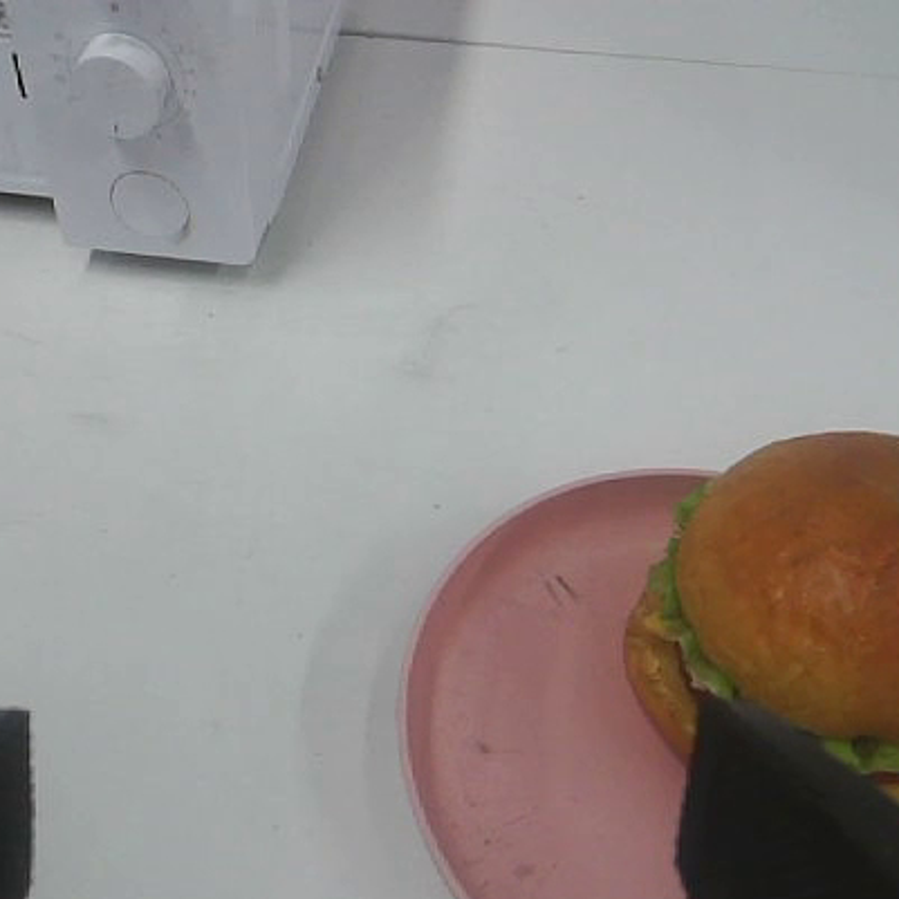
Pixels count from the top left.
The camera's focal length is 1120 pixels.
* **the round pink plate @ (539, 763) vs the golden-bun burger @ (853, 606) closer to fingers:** The golden-bun burger.
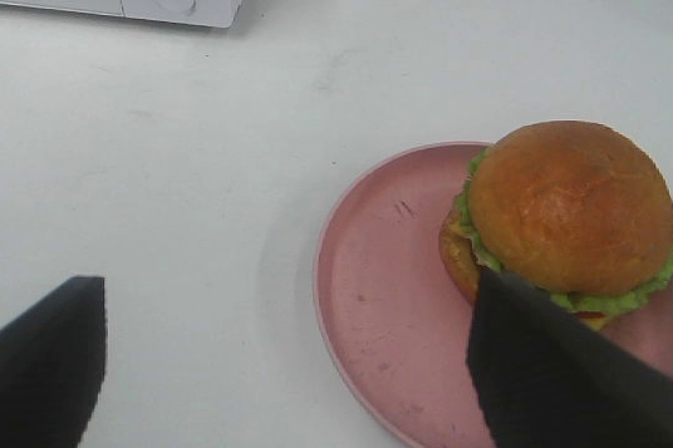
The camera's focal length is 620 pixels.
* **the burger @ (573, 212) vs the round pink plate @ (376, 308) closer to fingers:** The burger.
